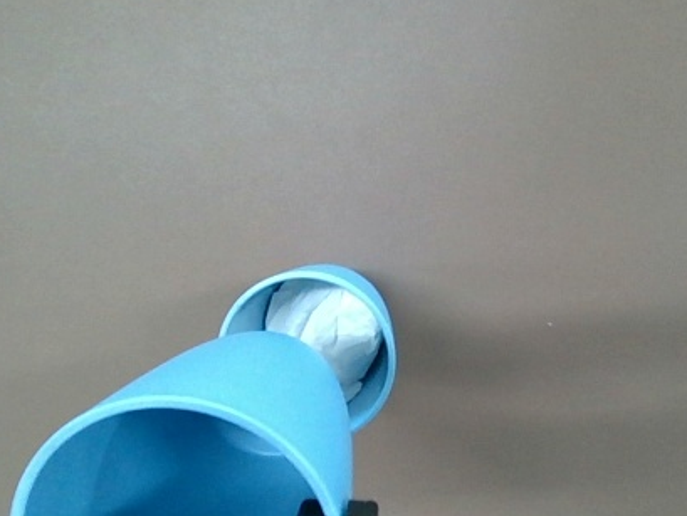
- Distance of the surface at [647, 335] relative to the surface at [449, 215]? Roughly is fine.
- around 5 inches
- Where in the image can you see a crumpled pale wad?
- [326, 330]
- Report the point-to-point distance between the surface at [148, 422] and the surface at [484, 506]. Roughly is fine.
- around 10 inches
